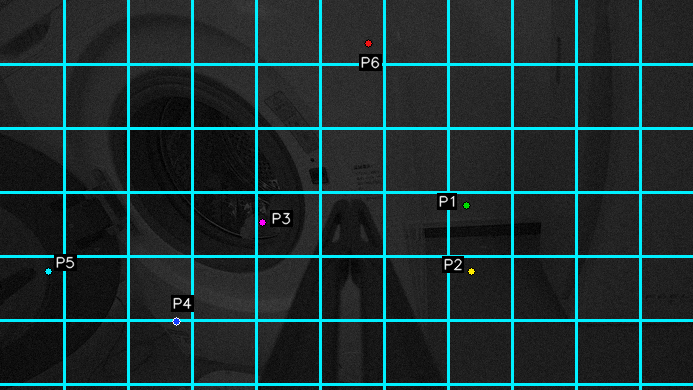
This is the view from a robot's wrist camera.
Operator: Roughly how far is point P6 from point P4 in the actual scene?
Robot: Approx. 0.692 m
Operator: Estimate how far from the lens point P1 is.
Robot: Approx. 0.850 m
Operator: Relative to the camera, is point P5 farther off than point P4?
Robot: No
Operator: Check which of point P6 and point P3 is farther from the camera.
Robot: Point P3
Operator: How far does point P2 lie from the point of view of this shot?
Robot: Approx. 0.772 m
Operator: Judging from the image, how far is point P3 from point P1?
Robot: Approx. 0.631 m
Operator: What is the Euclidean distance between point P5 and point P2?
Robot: Approx. 0.943 m
